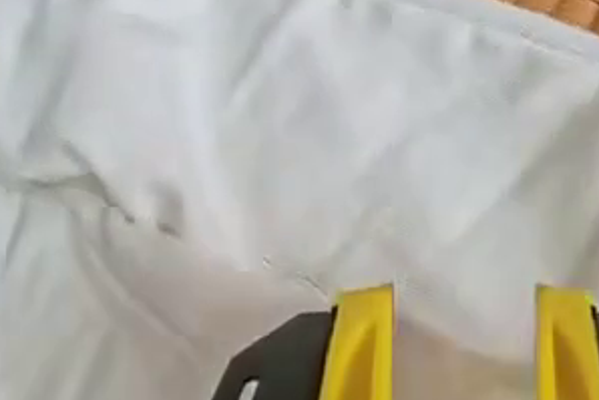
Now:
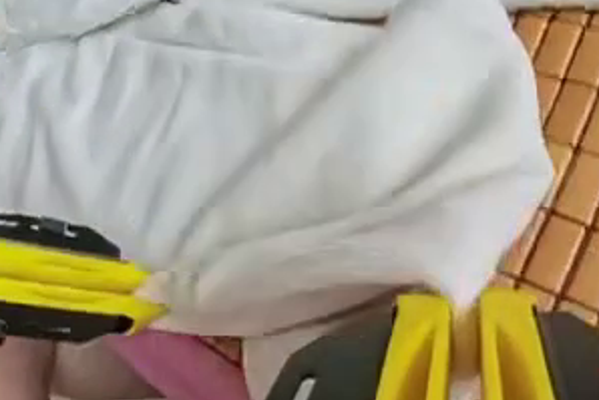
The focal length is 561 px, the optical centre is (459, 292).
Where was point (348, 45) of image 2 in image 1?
out of view
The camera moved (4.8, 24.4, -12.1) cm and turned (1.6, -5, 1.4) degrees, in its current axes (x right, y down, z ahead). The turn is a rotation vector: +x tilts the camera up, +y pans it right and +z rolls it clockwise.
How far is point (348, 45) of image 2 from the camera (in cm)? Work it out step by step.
Same point in image 1: out of view, so can't triangulate
Depth ≈ 33.7 cm
